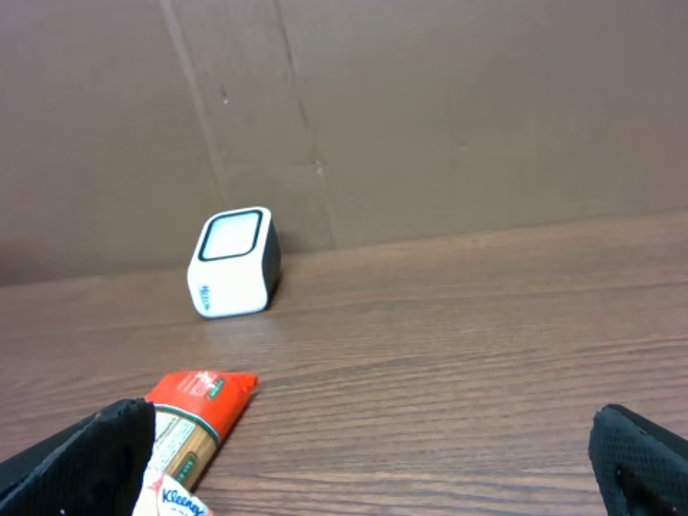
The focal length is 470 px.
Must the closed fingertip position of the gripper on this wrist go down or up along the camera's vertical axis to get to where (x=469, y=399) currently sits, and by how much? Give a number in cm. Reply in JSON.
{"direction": "down", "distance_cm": 7.3}

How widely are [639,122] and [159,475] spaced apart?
585 millimetres

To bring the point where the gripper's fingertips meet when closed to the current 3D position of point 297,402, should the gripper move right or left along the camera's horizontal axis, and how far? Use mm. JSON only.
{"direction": "left", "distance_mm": 44}

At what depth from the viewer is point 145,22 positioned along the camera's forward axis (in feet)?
1.93

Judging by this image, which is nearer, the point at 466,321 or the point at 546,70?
the point at 466,321

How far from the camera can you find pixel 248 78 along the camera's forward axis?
590 millimetres

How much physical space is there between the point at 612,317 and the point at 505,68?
0.998 feet

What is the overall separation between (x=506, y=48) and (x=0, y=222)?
81.9 centimetres

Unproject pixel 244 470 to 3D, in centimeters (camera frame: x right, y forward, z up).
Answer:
(-7.1, 33.7, -15.2)

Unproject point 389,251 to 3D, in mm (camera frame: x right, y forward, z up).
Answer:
(61, 617, 8)

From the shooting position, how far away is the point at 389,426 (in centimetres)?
34.2

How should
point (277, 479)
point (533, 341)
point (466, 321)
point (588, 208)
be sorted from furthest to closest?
point (588, 208), point (466, 321), point (533, 341), point (277, 479)

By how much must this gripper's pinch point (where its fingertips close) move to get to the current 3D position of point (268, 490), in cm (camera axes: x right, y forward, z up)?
(-5.6, 22.2, -12.3)

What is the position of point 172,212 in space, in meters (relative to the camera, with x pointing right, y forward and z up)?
(-0.252, 0.703, 0.067)

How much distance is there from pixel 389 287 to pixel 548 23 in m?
0.34

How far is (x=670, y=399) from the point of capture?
0.30m

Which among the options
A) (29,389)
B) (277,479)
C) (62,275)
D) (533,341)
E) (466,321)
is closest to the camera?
(277,479)

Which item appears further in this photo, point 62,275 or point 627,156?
point 62,275

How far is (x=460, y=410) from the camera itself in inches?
13.35

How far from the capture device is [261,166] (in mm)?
639

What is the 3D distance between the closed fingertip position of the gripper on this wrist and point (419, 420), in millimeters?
265

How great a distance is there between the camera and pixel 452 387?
363mm

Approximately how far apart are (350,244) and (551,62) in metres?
0.34

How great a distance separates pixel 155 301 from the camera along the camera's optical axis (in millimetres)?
633

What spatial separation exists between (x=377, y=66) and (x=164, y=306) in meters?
0.40

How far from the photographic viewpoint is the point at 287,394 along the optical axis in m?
0.40

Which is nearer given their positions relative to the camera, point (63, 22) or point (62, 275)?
point (63, 22)
